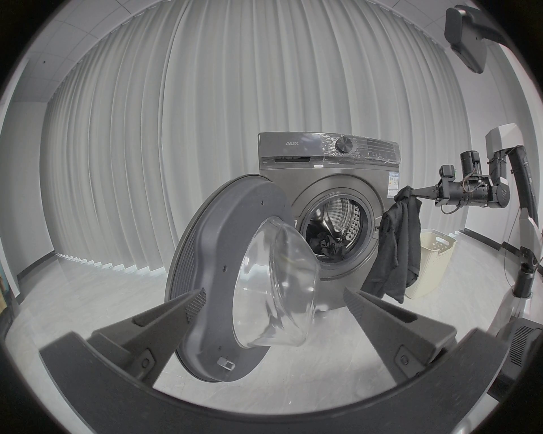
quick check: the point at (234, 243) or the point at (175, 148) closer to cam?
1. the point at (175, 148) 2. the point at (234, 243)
2.
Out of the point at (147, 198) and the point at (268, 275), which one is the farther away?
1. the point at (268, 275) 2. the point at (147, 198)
2.
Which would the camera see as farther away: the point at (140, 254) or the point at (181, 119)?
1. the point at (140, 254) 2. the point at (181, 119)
1.
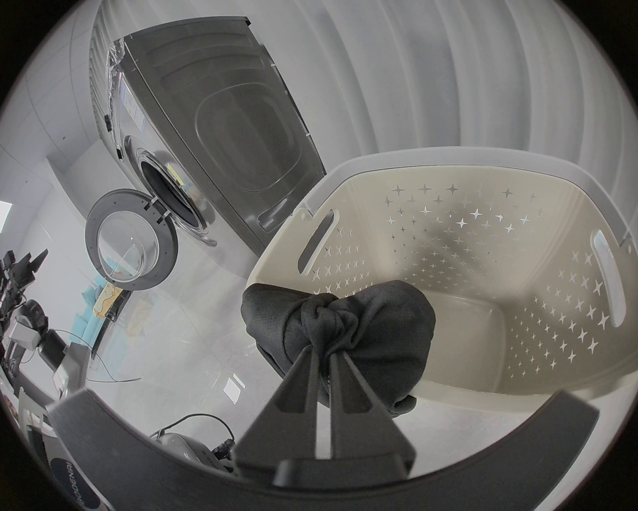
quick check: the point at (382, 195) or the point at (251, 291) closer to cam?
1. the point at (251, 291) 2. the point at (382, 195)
1.
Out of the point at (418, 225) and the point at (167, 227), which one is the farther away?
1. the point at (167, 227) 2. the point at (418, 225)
1.
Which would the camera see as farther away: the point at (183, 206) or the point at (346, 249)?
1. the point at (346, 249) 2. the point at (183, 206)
2.
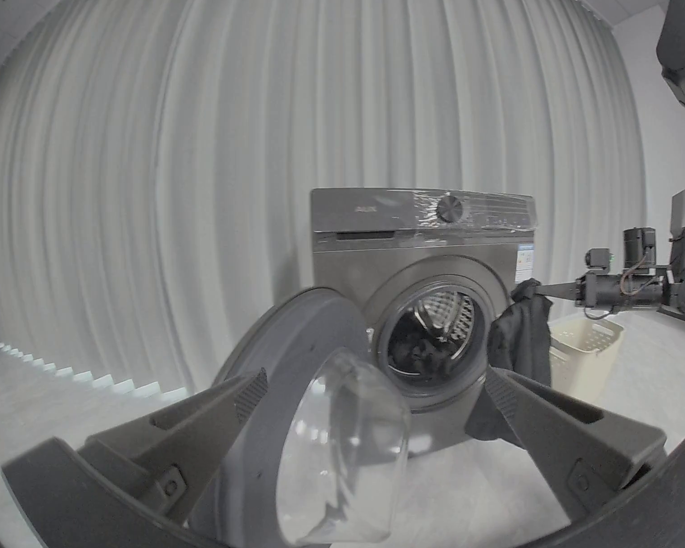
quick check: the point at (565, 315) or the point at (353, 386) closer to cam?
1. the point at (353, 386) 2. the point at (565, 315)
1.
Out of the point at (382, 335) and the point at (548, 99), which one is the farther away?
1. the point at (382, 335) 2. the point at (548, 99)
2.
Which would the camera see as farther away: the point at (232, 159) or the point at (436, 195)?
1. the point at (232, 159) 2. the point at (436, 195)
1.
